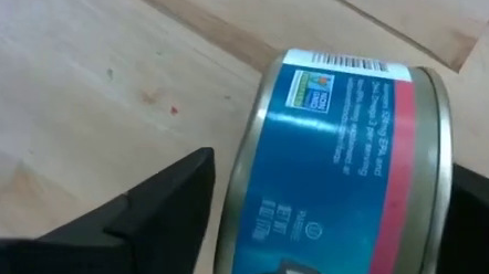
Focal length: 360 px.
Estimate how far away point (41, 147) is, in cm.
15.7
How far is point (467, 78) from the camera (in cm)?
15.4
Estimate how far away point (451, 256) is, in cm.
8.1
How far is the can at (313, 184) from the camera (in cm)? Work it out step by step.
Actual size ≈ 4.6 cm
Edges: (231, 173), (449, 202)
Size in pixels = √((449 - 231)² + (202 - 173)²) = 220 px
Distance = focal length · actual size / size in pixels = 360 · 4.6 / 220 = 7.5 cm
